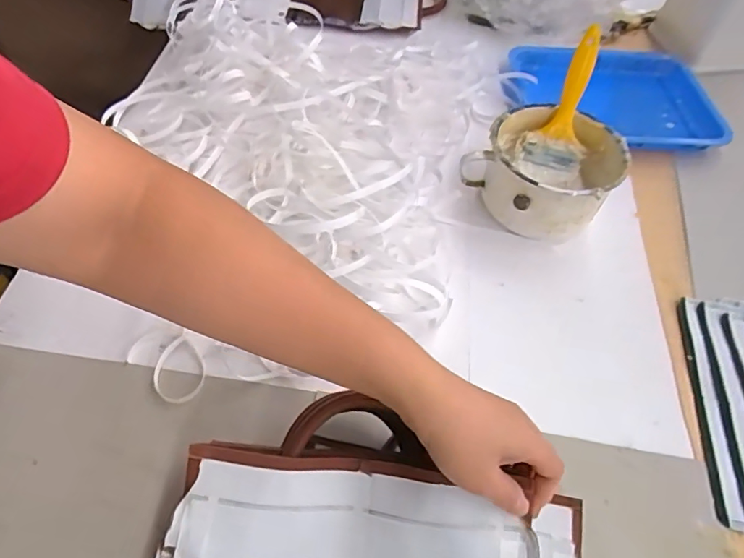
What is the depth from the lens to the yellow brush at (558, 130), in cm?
56.7
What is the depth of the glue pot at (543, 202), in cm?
57.4
